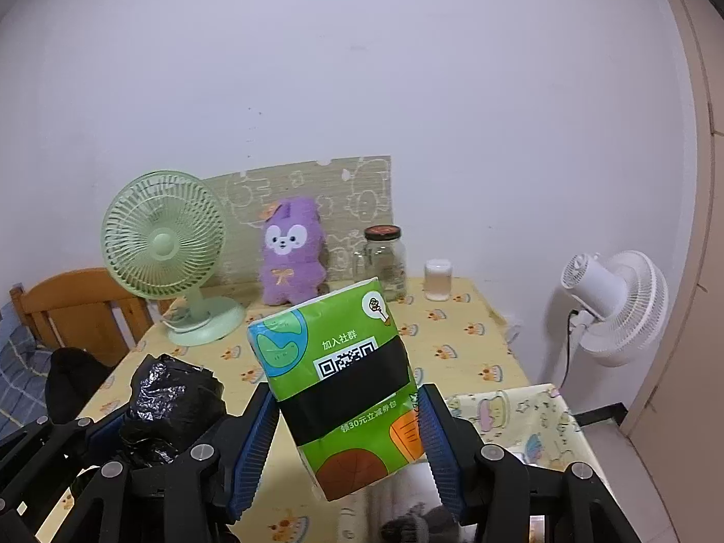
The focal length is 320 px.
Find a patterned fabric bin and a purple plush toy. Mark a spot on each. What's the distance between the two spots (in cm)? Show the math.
Patterned fabric bin: at (530, 422), depth ≈ 26.1 cm
Purple plush toy: at (293, 273), depth ≈ 61.6 cm
Difference in the image plane ≈ 34.0 cm
Depth difference = 61.6 - 26.1 = 35.5 cm
Distance = √(difference in the image plane² + depth difference²) = √(34.0² + 35.5²) = 49.2 cm
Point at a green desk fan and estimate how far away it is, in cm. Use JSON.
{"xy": [164, 233], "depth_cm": 41.3}
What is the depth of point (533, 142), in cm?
55.3
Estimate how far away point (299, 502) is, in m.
0.28
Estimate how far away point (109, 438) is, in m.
0.10
